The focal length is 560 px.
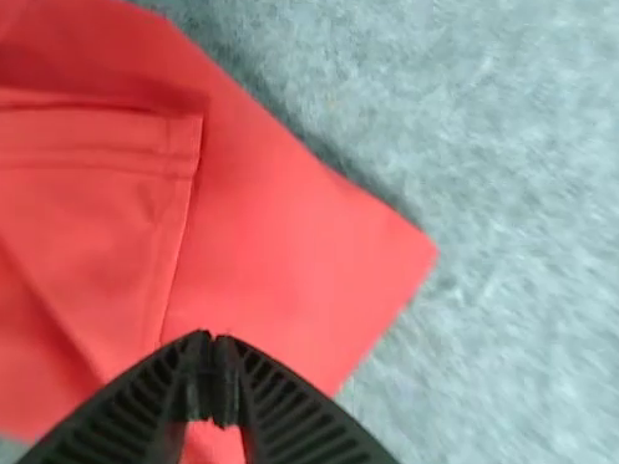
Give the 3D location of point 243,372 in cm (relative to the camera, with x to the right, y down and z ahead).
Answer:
(-1.3, 2.8, 11.2)

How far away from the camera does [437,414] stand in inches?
8.39

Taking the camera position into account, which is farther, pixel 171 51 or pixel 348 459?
pixel 171 51

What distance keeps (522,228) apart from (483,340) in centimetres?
4.5

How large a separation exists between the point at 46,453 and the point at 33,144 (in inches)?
5.06

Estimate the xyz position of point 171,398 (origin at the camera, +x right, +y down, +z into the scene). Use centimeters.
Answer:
(-2.5, 3.1, 10.2)

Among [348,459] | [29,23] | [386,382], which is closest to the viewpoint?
[348,459]

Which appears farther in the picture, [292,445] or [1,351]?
[1,351]

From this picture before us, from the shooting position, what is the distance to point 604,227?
224 millimetres

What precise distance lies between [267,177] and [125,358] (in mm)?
79

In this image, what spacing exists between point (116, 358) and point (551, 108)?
0.185 meters

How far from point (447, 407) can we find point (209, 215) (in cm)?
11.4

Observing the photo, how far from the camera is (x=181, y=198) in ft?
0.647

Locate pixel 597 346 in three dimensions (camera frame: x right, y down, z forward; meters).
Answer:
(0.110, 0.044, 0.222)

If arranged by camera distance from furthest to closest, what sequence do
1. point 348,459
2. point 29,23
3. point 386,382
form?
point 386,382, point 29,23, point 348,459

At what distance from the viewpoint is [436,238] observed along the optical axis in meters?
0.217

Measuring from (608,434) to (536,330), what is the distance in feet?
0.161

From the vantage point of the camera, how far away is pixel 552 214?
0.728 ft

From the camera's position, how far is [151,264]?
0.640 ft

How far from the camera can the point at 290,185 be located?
0.202 meters

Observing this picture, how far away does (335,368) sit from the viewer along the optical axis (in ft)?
0.671

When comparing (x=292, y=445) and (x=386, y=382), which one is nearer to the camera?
(x=292, y=445)

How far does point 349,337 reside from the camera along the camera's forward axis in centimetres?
20.6
